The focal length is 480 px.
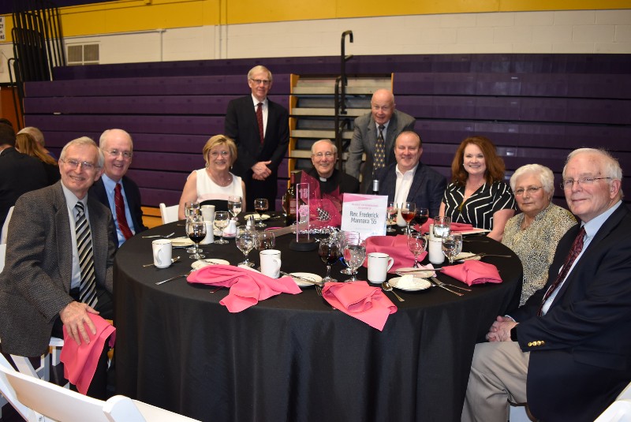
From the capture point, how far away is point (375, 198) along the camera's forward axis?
90.9 inches

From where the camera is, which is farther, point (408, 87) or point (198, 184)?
point (408, 87)

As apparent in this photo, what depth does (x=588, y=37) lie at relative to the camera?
6430 millimetres

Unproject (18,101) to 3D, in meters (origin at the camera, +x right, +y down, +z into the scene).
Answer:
(-6.19, -2.28, 10.09)

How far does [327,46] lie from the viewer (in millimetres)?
7676

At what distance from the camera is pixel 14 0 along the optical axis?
8984 millimetres

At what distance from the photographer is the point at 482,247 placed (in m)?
2.53

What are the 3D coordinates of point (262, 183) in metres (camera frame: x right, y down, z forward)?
(-0.53, -0.27, 4.81)

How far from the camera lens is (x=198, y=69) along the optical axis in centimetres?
786

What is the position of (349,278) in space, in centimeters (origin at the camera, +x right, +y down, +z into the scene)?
(13, 27, 189)

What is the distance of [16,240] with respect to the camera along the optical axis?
6.64 ft

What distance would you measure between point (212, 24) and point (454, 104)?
4553 mm

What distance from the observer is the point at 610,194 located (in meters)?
1.95

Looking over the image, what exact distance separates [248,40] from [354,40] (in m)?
1.87

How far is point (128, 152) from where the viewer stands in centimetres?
323

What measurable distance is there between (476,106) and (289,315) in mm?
5322

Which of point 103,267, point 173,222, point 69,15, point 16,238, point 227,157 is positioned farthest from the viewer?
point 69,15

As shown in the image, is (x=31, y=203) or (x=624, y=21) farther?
(x=624, y=21)

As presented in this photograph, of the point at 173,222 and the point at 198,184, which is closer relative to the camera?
the point at 173,222

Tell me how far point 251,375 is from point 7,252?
1.22 meters

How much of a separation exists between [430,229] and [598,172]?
821 millimetres

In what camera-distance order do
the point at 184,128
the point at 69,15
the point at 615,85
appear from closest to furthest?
1. the point at 615,85
2. the point at 184,128
3. the point at 69,15

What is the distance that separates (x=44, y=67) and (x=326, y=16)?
569cm
